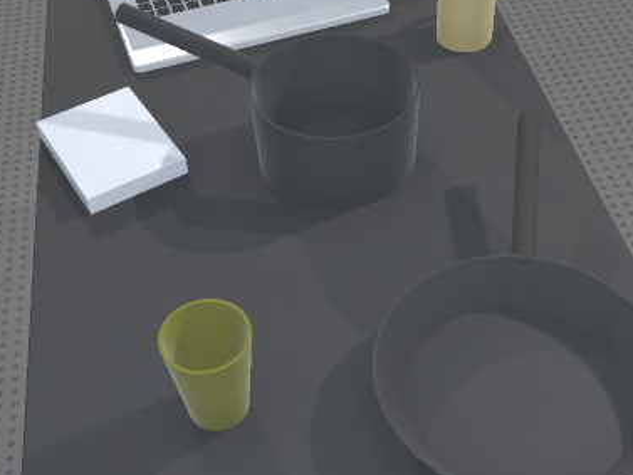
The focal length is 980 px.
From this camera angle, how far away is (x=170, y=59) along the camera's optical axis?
114.3 centimetres

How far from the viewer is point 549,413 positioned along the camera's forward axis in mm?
799

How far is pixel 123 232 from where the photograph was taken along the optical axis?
0.967 m

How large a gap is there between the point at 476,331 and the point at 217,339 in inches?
8.96

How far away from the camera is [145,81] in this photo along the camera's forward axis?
1133mm

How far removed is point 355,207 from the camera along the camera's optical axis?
97.5 centimetres

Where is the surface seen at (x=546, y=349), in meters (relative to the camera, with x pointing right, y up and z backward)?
(0.198, -0.096, -0.842)

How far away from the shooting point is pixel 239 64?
3.253 feet

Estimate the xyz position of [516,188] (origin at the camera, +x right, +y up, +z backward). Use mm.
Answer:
(187, 46, -908)

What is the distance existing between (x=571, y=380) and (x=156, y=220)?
16.79 inches

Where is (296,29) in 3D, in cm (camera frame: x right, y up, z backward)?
(-2.4, 25.3, -117.4)

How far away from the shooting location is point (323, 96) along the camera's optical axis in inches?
42.26

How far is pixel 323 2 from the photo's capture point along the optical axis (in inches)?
47.55

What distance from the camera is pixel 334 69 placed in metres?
1.049
